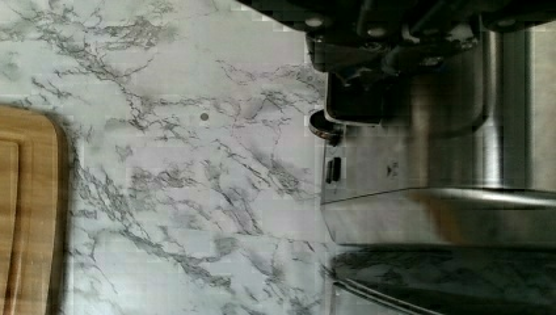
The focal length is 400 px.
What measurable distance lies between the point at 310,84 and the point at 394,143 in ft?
0.537

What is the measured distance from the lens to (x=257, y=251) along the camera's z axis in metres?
0.306

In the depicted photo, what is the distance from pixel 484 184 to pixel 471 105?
31 millimetres

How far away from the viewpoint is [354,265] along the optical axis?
31.5 centimetres

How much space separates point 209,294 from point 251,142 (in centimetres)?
11.8

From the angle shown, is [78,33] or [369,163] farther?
[78,33]

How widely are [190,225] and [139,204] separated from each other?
0.040 m

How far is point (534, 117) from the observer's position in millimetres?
151

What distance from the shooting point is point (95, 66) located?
12.27 inches

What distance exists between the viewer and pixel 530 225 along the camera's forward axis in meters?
0.149

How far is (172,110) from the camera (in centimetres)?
31.5

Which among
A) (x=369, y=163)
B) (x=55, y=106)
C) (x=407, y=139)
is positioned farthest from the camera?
(x=55, y=106)

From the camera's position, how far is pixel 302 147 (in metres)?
0.326

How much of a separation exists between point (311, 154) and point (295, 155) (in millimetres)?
13

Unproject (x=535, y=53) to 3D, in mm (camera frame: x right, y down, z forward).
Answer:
(96, -38, 154)

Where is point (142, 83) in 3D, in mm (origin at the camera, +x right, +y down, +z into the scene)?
(-110, -54, 315)

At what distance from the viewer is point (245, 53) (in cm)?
33.2

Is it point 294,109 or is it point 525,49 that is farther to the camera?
point 294,109

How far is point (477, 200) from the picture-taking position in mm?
153

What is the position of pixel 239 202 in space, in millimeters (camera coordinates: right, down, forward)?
(-35, 38, 311)

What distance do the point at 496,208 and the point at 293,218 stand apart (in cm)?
18.1

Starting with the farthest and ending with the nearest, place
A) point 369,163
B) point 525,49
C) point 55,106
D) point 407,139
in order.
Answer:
point 55,106
point 369,163
point 407,139
point 525,49

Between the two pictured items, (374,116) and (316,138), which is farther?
(316,138)
